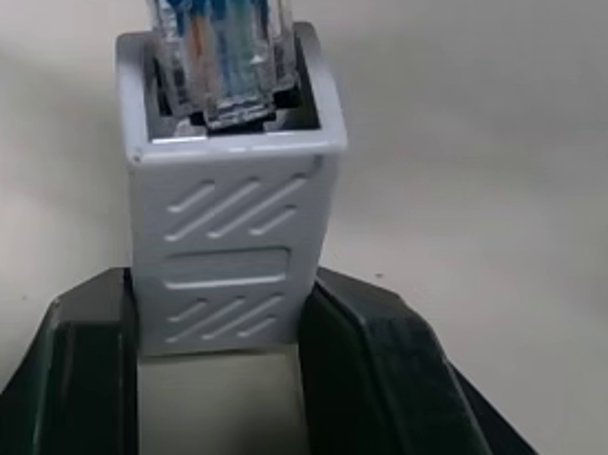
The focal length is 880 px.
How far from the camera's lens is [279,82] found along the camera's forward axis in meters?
0.084

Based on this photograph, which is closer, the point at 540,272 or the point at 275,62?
the point at 275,62

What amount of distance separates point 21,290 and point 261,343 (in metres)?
0.034

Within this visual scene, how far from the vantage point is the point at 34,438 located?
0.065m

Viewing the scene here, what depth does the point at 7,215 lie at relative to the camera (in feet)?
0.394

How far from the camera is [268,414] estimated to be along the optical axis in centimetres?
9.9

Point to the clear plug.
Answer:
[213, 18]

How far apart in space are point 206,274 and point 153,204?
0.037 feet

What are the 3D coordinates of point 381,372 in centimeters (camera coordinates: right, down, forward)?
(0.6, 1.2, 7.6)

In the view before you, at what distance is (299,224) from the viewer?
0.087 m

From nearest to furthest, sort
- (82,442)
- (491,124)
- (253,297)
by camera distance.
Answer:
(82,442), (253,297), (491,124)

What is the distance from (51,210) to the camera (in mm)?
121

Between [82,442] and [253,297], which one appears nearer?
[82,442]

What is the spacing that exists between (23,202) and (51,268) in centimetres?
1.5

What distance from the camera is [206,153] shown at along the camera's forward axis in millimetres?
80

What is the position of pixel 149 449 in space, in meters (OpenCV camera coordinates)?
(-0.017, 0.025, 0.095)

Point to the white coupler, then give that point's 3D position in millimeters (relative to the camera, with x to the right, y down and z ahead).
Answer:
(226, 217), at (-8, -1, 85)

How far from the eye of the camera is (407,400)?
2.84 inches
